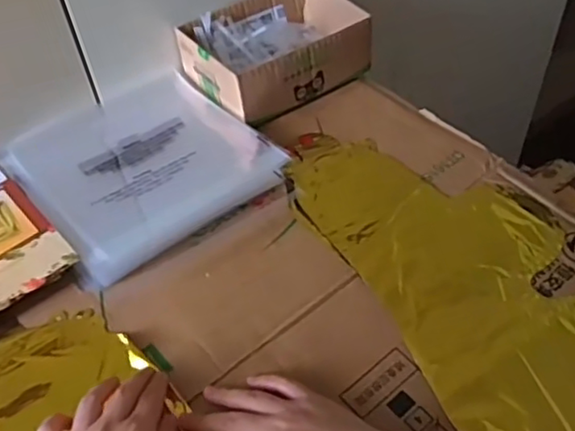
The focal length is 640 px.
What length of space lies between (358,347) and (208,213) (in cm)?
20.2

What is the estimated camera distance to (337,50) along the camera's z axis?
720mm

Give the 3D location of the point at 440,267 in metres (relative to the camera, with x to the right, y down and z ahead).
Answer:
(0.138, 0.047, 0.566)

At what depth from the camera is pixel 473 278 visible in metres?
0.561

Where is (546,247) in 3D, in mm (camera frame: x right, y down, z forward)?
(245, 31, 588)

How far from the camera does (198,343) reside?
539 mm

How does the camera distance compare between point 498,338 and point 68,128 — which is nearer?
point 498,338

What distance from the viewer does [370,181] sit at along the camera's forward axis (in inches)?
25.30

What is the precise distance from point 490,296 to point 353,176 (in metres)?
0.187

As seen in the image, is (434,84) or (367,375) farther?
(434,84)

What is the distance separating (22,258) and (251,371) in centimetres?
23.2

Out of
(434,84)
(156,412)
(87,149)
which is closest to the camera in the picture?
(156,412)

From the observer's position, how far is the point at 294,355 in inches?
20.60

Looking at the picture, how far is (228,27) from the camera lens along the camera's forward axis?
0.754 metres

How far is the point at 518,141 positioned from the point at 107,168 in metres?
1.102

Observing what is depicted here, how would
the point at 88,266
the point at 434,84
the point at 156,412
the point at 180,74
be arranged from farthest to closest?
the point at 434,84
the point at 180,74
the point at 88,266
the point at 156,412

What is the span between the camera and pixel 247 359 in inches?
20.71

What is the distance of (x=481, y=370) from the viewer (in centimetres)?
50.8

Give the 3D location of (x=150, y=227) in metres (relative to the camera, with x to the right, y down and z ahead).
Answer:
(-0.124, 0.012, 0.608)

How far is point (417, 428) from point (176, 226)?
0.287m

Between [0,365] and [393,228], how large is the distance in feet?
1.154

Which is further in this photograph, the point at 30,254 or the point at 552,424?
the point at 30,254

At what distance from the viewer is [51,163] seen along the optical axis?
0.671m
